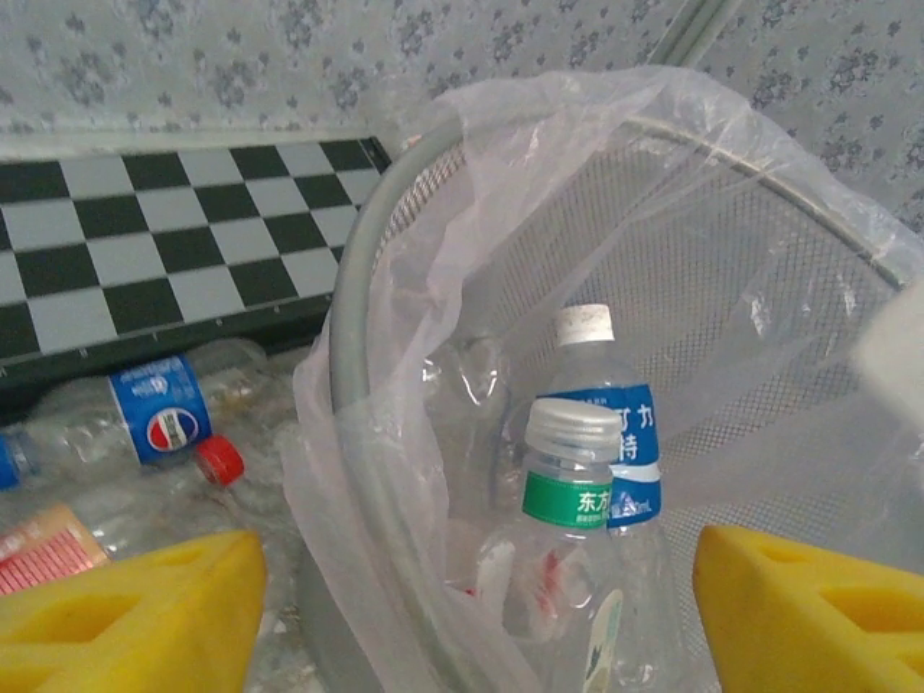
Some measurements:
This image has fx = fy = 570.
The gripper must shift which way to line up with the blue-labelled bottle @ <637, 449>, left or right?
right
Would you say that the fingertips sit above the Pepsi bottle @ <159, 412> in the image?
nope
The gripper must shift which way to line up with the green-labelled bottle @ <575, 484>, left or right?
right
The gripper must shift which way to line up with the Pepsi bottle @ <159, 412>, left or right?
left
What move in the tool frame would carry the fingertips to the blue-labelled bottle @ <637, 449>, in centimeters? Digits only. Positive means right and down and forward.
[8.0, 9.4, 16.2]
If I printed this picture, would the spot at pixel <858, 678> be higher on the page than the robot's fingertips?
nope
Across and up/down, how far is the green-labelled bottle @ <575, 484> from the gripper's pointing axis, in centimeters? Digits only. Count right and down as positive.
[4.1, 7.9]
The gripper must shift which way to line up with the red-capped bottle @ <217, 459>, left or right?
left
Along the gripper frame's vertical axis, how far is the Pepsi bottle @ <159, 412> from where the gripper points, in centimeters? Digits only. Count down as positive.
9.9
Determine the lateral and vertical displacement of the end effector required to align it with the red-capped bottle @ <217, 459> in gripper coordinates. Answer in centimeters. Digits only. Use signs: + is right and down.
[-15.2, 13.1]
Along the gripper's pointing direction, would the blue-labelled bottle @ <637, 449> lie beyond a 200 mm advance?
nope
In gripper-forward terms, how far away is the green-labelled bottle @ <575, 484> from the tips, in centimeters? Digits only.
11.8
